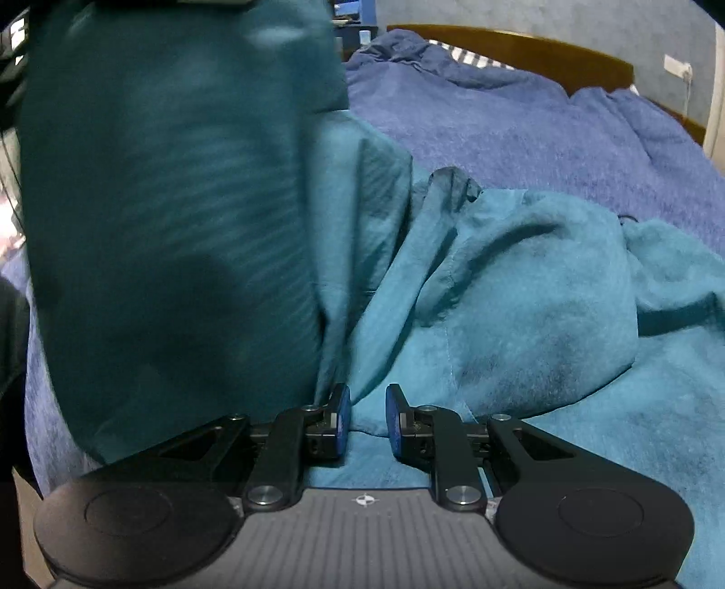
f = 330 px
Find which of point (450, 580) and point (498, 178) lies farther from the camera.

Point (498, 178).

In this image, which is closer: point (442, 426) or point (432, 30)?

Point (442, 426).

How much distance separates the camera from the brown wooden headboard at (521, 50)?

1294 millimetres.

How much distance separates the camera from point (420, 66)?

1376 millimetres.

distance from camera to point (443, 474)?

65 millimetres.

